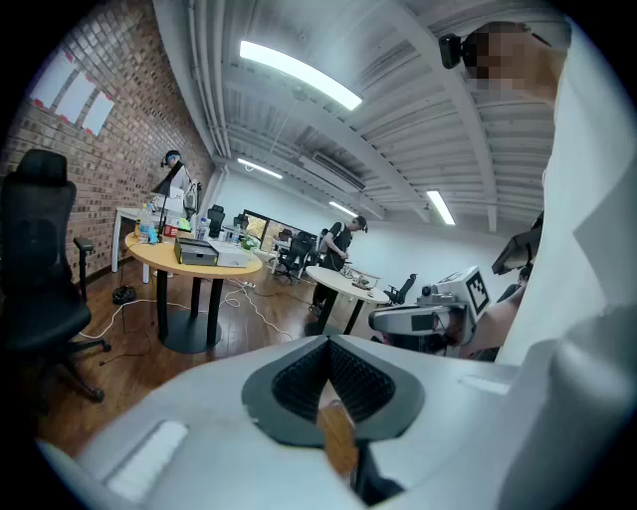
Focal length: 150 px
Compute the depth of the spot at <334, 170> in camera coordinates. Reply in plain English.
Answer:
Maybe 290.3 cm.
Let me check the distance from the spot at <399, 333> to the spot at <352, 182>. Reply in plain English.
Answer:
The distance is about 350.6 cm.
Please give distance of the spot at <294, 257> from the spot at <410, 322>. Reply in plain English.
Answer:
It comes to 309.0 cm.
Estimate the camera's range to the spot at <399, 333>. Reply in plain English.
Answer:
Roughly 15.5 cm.
